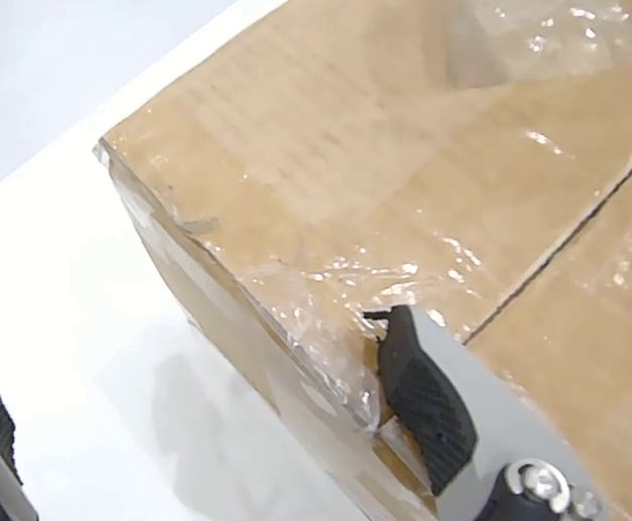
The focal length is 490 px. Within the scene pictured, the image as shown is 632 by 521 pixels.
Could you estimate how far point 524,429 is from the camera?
8.4cm

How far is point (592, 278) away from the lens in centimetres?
12.5

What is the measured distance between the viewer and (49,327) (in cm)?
27.7

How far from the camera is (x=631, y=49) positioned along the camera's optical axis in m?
0.178

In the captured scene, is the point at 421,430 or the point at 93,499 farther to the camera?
the point at 93,499

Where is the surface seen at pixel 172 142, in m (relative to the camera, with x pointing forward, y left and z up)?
(0.145, 0.043, 0.036)

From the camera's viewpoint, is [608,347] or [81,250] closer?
[608,347]

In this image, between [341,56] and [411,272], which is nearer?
[411,272]

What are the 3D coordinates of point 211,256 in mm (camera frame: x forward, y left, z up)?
(129, 28, 1)

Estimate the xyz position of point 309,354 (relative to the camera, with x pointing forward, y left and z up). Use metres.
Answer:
(0.117, 0.001, -0.022)

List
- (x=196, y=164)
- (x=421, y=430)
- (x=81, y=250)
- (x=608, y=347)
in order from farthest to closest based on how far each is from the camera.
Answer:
(x=81, y=250) > (x=196, y=164) > (x=608, y=347) > (x=421, y=430)

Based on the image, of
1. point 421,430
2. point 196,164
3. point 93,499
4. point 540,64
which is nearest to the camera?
point 421,430

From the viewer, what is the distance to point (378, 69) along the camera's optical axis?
0.148m

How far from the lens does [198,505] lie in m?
0.241

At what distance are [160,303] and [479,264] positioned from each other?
21.5 cm

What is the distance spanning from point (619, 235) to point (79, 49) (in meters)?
1.497

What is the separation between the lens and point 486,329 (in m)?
0.117

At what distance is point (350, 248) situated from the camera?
12.3 cm

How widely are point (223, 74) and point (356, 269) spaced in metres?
0.080

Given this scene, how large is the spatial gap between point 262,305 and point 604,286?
78mm

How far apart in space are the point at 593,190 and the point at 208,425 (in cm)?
20.9

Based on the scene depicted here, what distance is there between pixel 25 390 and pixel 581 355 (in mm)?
275

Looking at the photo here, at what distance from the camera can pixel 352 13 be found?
0.518 ft
